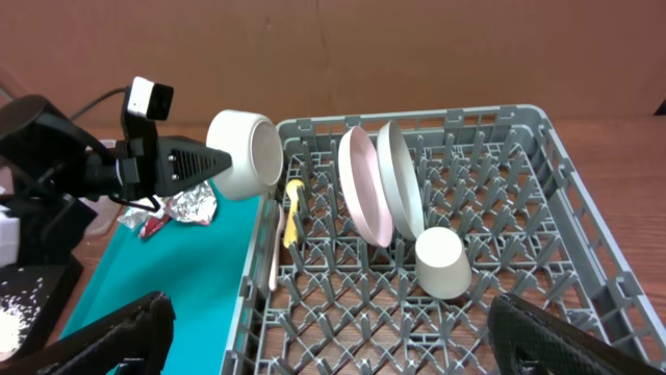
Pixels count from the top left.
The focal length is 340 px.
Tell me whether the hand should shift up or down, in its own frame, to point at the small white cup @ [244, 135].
down

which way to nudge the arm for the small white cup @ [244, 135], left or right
left

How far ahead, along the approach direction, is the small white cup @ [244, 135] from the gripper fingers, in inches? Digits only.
12.2

